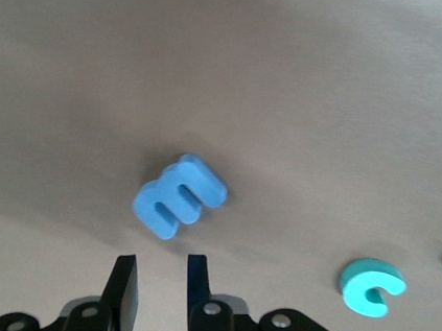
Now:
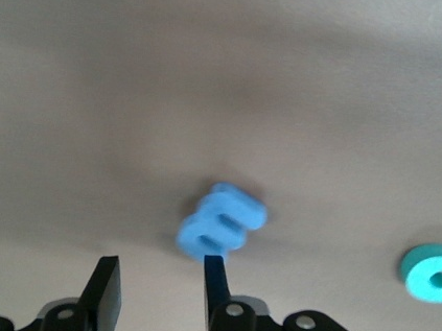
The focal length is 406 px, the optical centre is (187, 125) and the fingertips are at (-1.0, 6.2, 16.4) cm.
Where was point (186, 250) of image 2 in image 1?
[142, 215]
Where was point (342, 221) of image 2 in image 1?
[297, 218]
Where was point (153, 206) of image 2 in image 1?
[117, 164]
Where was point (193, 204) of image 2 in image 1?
[158, 170]
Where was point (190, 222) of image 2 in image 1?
[151, 187]
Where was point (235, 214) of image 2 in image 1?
[196, 188]
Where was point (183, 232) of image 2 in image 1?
[142, 196]
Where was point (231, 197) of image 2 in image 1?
[197, 170]
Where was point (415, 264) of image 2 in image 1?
[355, 275]
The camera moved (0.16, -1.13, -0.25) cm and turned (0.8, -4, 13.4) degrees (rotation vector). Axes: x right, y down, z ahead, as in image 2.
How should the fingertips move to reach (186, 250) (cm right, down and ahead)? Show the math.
In image 1: (142, 215)
Lens distortion: small
Without the rotation = (142, 215) rotated by (-0.8, 4, -13.4) degrees = (193, 225)
Shift in y = 225 - 250 = -25 px
Pixels from centre = 225 - 125 = 100 px
Depth = (focal length · move down - pixels from centre · move ahead) / shift = (406 · (-1.13) - 100 · (-0.25)) / (-25) = (-458.78 - (-25)) / (-25) = -433.78 / (-25) = 17.4 cm
Right of the camera = (x - centre x) · depth / focal length = (186 - 187) · 17.4 / 406 = 0.0 cm
Down from the camera = (y - centre y) · depth / focal length = (250 - 125) · 17.4 / 406 = 5.4 cm
Offset = (right, down, depth) - fingertips = (0.0, 5.4, 17.4) - (-1.0, 6.2, 16.4) = (1.0, -0.8, 1.0) cm
Between the fingers? maybe
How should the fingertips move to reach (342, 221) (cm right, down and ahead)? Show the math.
In image 1: (297, 218)
Lens distortion: small
Without the rotation = (297, 218) rotated by (-0.8, 4, -13.4) degrees = (348, 194)
Shift in y = 194 - 221 = -27 px
Pixels from centre = 194 - 125 = 69 px
Depth = (focal length · move down - pixels from centre · move ahead) / shift = (406 · (-1.13) - 69 · (-0.25)) / (-27) = (-458.78 - (-17.25)) / (-27) = -441.53 / (-27) = 16.4 cm
Right of the camera = (x - centre x) · depth / focal length = (342 - 187) · 16.4 / 406 = 6.3 cm
Down from the camera = (y - centre y) · depth / focal length = (221 - 125) · 16.4 / 406 = 3.9 cm
Offset = (right, down, depth) - fingertips = (6.3, 3.9, 16.4) - (-1.0, 6.2, 16.4) = (7.3, -2.3, 0.0) cm
Between the fingers? no
